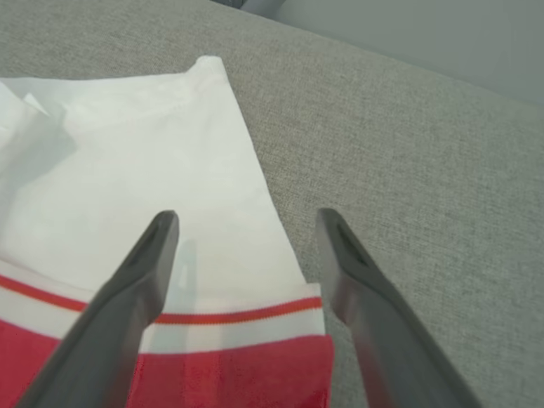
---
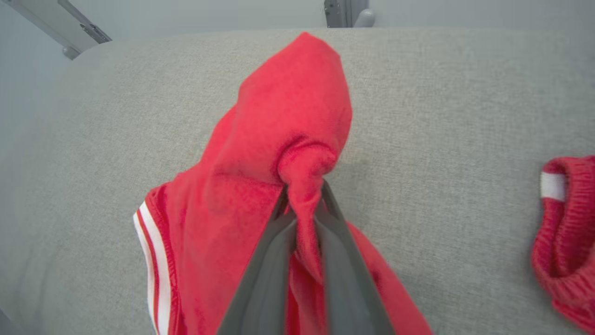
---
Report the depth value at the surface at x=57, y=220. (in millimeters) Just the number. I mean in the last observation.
272
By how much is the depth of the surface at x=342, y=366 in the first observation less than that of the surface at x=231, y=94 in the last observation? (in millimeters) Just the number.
145
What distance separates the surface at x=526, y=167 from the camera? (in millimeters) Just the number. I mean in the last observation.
164
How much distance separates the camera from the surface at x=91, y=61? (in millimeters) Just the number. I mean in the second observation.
418
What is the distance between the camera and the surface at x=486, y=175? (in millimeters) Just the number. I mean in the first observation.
168
